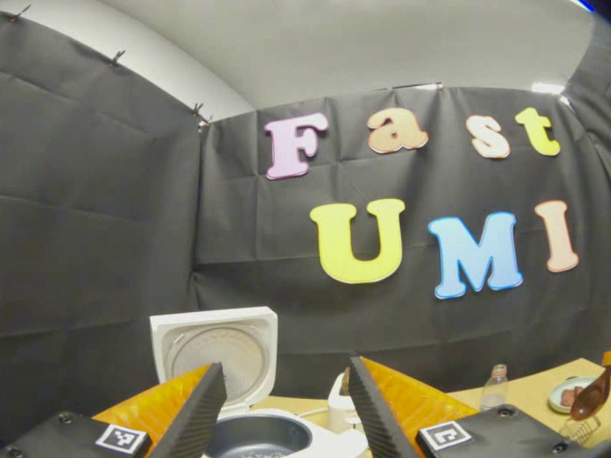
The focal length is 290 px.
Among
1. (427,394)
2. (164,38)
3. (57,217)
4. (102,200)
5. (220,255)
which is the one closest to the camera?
(427,394)

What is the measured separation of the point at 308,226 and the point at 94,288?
805 mm

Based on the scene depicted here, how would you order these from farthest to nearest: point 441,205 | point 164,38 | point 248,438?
point 164,38, point 441,205, point 248,438

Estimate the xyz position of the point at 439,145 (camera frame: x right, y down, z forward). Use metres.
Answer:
(0.547, -0.388, 1.016)

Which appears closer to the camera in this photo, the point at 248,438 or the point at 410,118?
the point at 248,438

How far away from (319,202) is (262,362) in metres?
0.740

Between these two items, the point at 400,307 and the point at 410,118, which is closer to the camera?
the point at 400,307

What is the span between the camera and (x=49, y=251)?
1.793 ft

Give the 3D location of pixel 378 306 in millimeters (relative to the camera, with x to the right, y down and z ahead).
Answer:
(258, 301, 922)

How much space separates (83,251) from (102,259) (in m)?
0.078

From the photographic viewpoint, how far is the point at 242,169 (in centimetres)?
127.4

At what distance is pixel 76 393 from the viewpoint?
0.477 meters

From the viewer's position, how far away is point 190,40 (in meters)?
2.115

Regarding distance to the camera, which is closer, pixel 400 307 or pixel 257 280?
pixel 400 307

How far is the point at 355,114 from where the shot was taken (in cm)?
119.4

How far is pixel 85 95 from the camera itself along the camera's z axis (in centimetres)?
68.3

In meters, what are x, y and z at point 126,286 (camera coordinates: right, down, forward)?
(-0.614, 0.219, 0.810)

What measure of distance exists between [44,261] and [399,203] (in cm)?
117.9

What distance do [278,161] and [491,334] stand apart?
3.855 ft

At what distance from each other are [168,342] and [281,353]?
64.1 centimetres

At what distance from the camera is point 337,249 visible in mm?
1012

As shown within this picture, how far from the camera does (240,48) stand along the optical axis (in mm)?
2309

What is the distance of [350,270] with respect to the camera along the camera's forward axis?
38.49 inches
